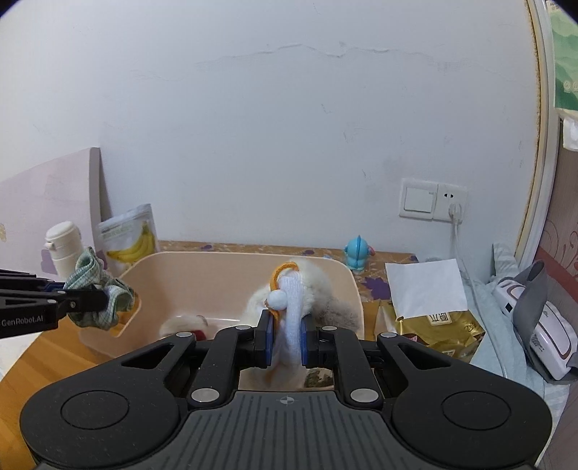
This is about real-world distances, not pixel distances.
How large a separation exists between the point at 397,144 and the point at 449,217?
0.215m

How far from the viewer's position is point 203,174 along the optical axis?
589 millimetres

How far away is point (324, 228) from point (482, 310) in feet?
1.265

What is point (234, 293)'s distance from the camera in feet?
1.271

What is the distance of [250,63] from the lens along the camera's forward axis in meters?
0.459

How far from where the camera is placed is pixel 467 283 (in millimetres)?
448

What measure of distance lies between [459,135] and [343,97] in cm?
27.4

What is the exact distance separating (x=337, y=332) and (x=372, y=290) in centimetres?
40.7

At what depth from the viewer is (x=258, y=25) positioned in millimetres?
414

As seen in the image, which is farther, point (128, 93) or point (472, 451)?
point (128, 93)

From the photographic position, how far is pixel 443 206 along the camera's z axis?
0.543 metres

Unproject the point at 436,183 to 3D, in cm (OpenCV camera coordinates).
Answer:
(33.4, -15.8, 52.4)

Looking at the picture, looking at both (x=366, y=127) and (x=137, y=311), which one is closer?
(x=137, y=311)

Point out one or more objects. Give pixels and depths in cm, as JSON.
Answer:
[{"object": "blue figurine", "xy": [357, 255], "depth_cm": 51.6}, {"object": "gold bag", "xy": [437, 332], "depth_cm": 28.5}, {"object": "white fluffy plush toy", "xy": [318, 289], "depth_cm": 13.4}]

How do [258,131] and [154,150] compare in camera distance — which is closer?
[258,131]

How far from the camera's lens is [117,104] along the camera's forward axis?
518 mm

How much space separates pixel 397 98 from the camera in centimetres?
45.6

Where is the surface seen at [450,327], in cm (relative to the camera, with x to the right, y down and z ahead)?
(20.9, 9.3, 29.1)
